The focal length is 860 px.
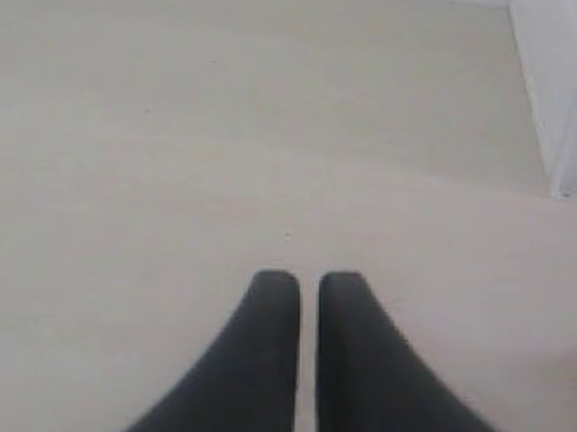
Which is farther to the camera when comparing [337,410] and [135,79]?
[135,79]

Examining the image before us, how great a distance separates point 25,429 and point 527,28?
415 mm

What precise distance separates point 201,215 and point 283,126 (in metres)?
0.10

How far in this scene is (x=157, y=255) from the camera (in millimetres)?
412

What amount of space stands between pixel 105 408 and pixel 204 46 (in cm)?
30.4

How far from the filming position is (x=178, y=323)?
0.38m

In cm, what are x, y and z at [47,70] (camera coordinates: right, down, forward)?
(-15.0, -9.1, 53.8)

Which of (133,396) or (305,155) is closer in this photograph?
(133,396)

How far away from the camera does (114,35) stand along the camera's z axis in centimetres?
58.2

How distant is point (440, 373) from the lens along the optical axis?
1.199 ft

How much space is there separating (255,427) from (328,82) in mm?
487

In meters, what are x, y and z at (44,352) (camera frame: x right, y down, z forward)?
(-0.099, 0.055, 0.362)

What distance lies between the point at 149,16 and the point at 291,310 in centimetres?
53.9

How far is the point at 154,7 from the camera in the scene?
2.034 feet

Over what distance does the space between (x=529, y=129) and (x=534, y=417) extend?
0.22m

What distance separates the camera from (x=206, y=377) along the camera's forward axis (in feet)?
0.29

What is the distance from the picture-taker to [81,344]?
0.37 metres

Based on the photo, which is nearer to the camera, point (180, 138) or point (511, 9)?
point (180, 138)

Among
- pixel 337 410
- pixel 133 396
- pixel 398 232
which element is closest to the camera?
pixel 337 410

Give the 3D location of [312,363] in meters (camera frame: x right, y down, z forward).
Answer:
(0.003, 0.018, 0.105)

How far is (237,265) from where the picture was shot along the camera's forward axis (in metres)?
0.41

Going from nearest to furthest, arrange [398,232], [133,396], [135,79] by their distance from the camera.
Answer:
1. [133,396]
2. [398,232]
3. [135,79]

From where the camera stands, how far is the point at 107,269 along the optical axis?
0.40m
